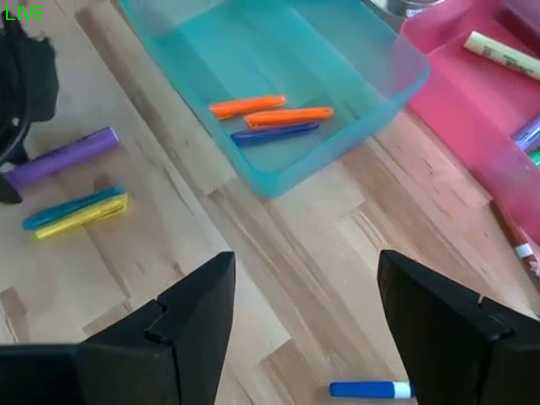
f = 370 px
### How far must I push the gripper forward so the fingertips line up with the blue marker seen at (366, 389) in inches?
4.2 inches

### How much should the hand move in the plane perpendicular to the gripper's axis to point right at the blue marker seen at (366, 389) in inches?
2.2 inches to the right, 6.6 inches down

